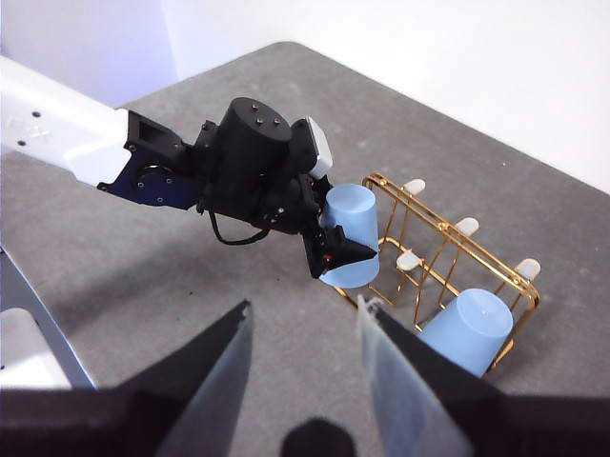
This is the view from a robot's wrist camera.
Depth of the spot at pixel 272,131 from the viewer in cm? 35.4 cm, roughly.
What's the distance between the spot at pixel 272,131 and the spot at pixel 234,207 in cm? Approximately 8.3 cm.
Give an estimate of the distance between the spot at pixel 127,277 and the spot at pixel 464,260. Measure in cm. Approximately 48.7 cm.
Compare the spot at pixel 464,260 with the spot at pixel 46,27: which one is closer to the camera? The spot at pixel 464,260 is closer to the camera.
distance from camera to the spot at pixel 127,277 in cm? Depth: 60.7 cm.
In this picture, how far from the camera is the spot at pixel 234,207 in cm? About 39.7 cm.
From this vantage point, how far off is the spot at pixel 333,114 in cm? That's 87.8 cm.
